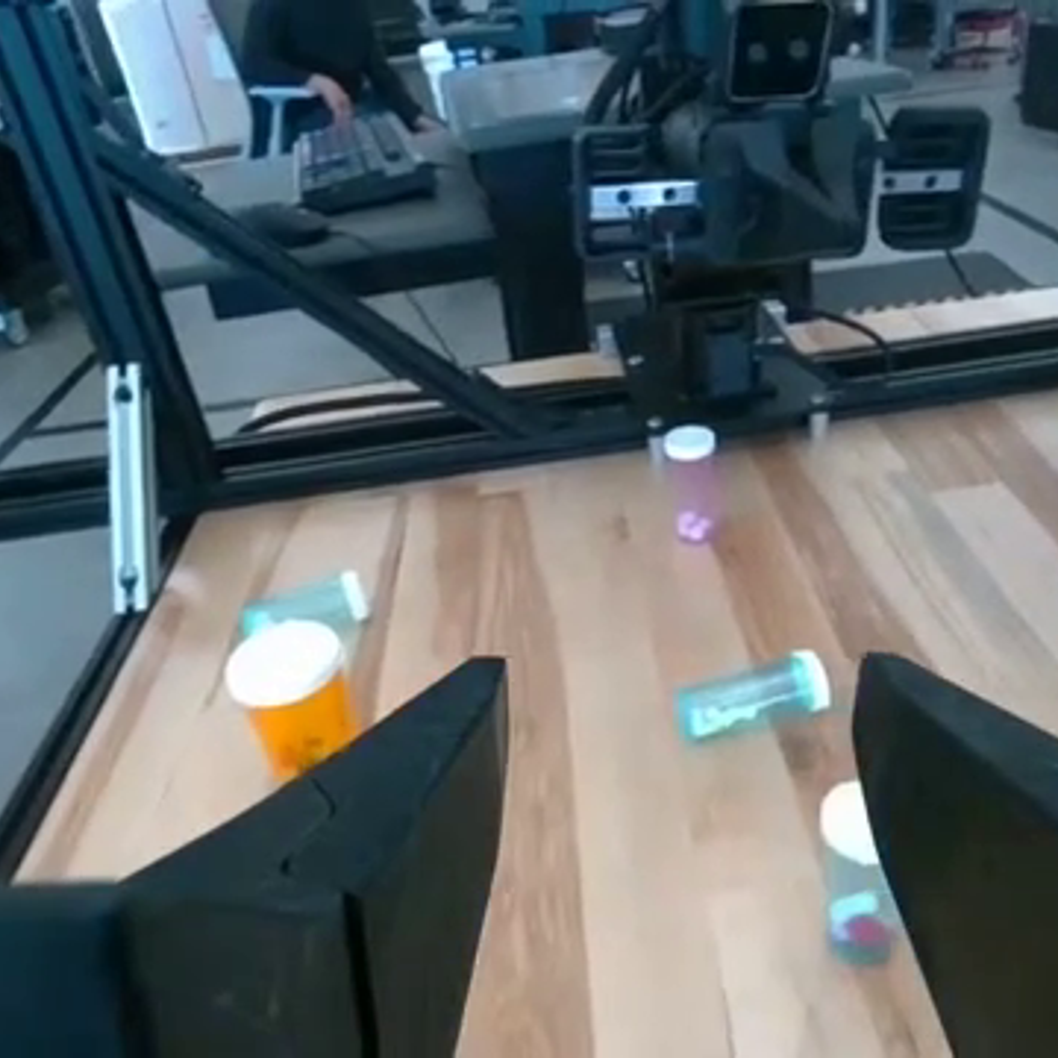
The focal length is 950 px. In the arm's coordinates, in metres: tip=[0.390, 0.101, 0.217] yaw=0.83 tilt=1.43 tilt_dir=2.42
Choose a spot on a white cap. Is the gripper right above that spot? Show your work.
White cap: at (286, 659)
Where the gripper would land: below the picture
Error right in the picture: about -0.160 m
Error up in the picture: about 0.225 m
Picture right, in the arm's axes = (cos(yaw), sin(yaw)) = (cos(0.83), sin(0.83)) = (0.675, 0.738)
Picture up, in the arm's axes = (-sin(yaw), cos(yaw)) = (-0.738, 0.675)
Move = error right * picture right + error up * picture up = -0.160 * (0.675, 0.738) + 0.225 * (-0.738, 0.675) = (-0.274, 0.034) m
New position = tip + move = (0.390, 0.101) + (-0.274, 0.034) = (0.116, 0.135) m
Distance to move = sqrt((-0.274)^2 + 0.034^2) = 0.276 m
Lined up (within 0.02 m)? 0.276 >= 0.02, so no
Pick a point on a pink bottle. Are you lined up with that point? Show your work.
Pink bottle: at (692, 439)
Where the gripper would land: below the picture
Error right in the picture: about 0.019 m
Error up in the picture: about 0.388 m
Picture right, in the arm's axes = (cos(yaw), sin(yaw)) = (cos(0.83), sin(0.83)) = (0.675, 0.738)
Picture up, in the arm's axes = (-sin(yaw), cos(yaw)) = (-0.738, 0.675)
Move = error right * picture right + error up * picture up = 0.019 * (0.675, 0.738) + 0.388 * (-0.738, 0.675) = (-0.274, 0.276) m
New position = tip + move = (0.390, 0.101) + (-0.274, 0.276) = (0.116, 0.377) m
Distance to move = sqrt((-0.274)^2 + 0.276^2) = 0.389 m
Lined up (within 0.02 m)? 0.389 >= 0.02, so no
